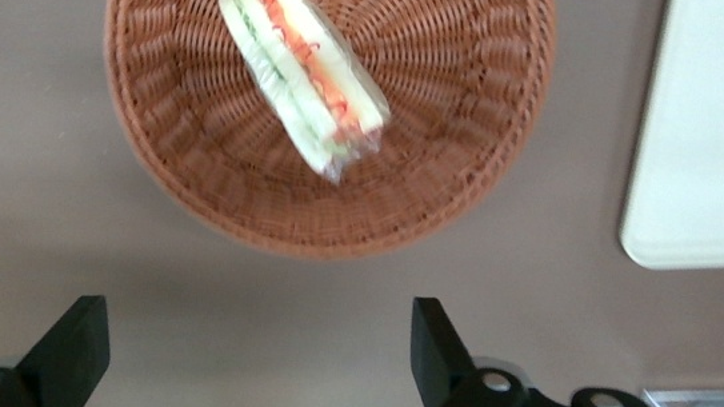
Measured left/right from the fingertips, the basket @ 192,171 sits 2.7 in to the left.
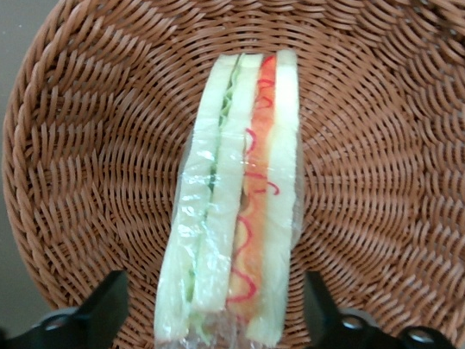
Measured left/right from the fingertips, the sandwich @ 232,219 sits 0.3 in to the right.
